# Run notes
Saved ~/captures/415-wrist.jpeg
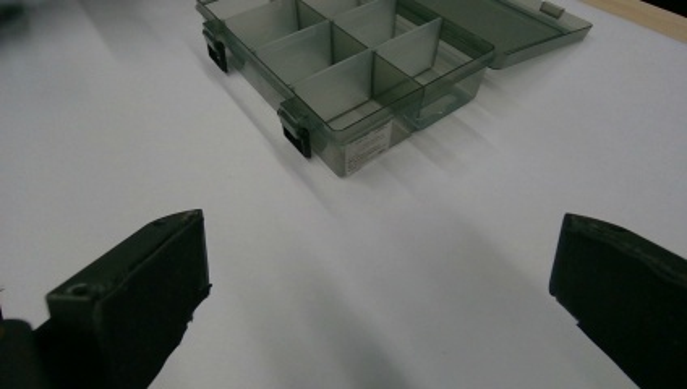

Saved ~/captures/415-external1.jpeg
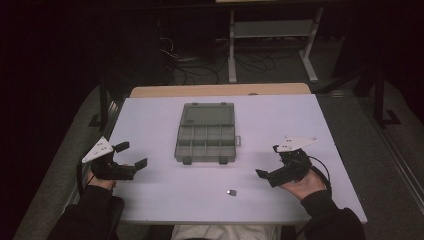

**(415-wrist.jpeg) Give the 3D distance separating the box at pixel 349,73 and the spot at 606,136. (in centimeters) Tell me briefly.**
Around 17.9cm.

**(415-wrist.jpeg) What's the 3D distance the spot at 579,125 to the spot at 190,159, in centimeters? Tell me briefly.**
Just about 26.8cm.

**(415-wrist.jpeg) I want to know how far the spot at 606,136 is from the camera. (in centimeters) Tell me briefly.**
It's about 23.6cm away.

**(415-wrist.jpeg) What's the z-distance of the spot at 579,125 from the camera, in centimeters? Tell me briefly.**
24.4cm or so.

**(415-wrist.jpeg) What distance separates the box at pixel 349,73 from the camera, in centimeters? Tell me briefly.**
The camera is 23.1cm from the box at pixel 349,73.

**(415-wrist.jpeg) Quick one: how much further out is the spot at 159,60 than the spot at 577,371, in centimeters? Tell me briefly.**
Estimated 14.5cm.

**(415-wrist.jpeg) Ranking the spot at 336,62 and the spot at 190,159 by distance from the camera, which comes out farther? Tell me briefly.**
the spot at 336,62

